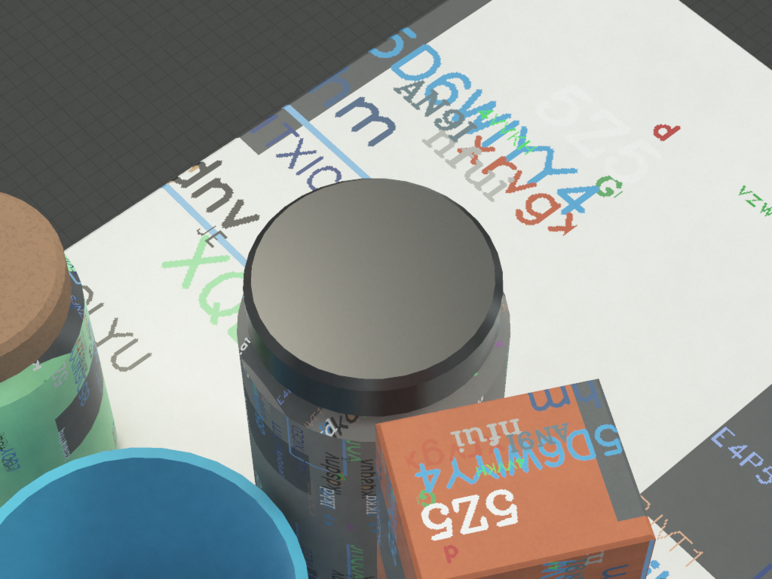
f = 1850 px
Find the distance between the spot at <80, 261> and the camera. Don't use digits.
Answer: sixty-one centimetres
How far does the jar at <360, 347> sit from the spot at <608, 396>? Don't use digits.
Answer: eighteen centimetres
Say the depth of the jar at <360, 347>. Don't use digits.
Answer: forty-two centimetres
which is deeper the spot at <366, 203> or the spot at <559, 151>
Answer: the spot at <559, 151>
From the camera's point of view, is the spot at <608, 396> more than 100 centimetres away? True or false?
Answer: false
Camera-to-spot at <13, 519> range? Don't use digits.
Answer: forty-six centimetres
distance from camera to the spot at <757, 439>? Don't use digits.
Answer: fifty-seven centimetres
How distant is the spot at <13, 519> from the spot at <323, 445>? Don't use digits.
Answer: nine centimetres
